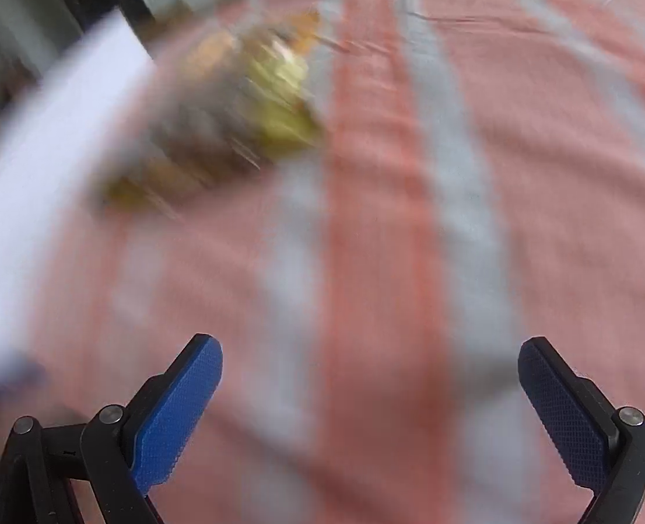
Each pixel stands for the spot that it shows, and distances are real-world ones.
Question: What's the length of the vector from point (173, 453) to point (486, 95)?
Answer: approx 8.4in

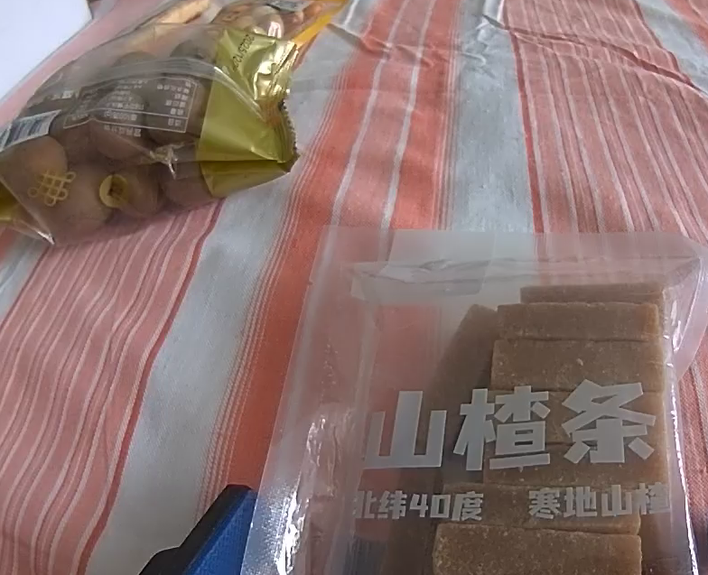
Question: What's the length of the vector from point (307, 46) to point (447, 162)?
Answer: approx 5.4in

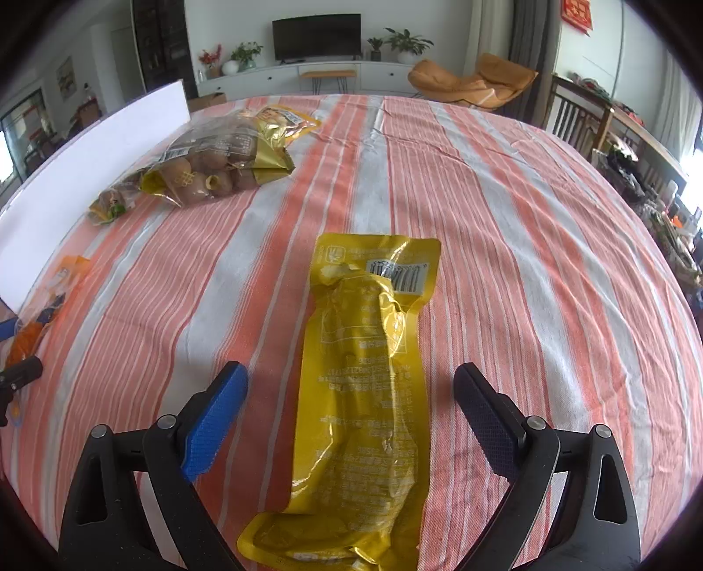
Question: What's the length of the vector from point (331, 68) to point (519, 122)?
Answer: approx 86.1in

